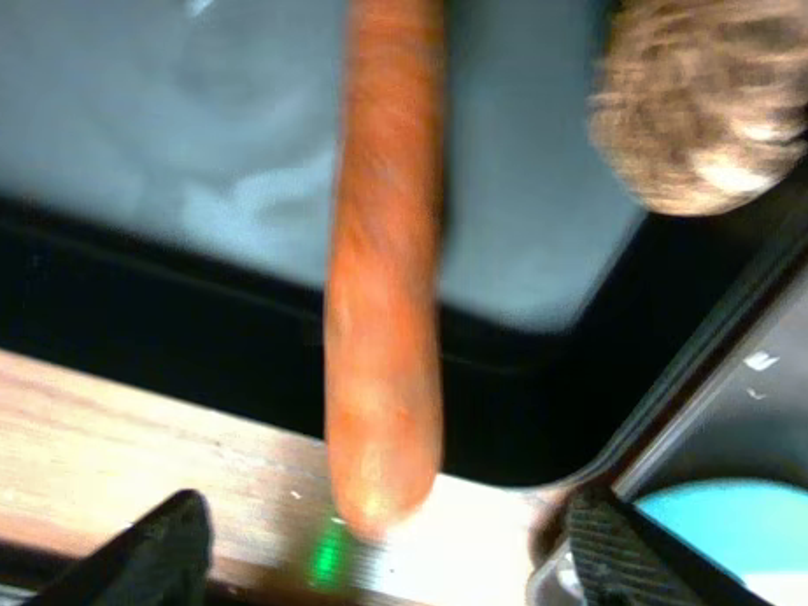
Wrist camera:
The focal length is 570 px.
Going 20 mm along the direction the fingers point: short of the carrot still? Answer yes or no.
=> Yes.
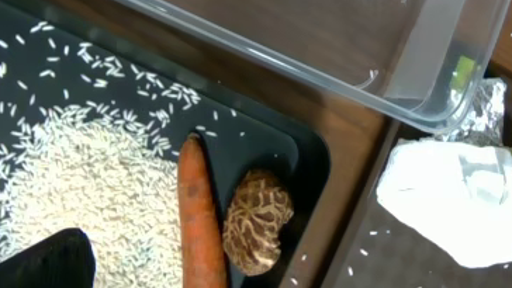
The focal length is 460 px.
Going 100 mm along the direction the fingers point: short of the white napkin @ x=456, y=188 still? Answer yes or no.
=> Yes.
